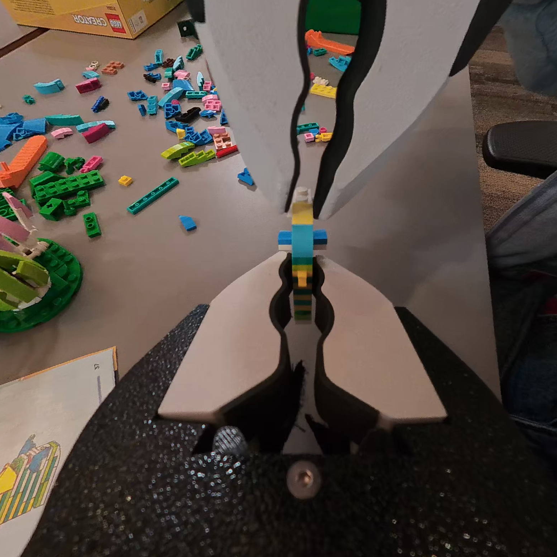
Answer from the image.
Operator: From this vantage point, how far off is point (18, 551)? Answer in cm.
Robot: roughly 13.7 centimetres
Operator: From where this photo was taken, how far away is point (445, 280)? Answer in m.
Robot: roughly 0.193 metres
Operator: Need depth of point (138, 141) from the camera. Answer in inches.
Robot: roughly 11.6 inches
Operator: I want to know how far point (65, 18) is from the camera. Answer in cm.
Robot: roughly 42.1 centimetres
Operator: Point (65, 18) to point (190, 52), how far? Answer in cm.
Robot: roughly 19.4 centimetres
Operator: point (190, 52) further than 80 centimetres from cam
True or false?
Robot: false
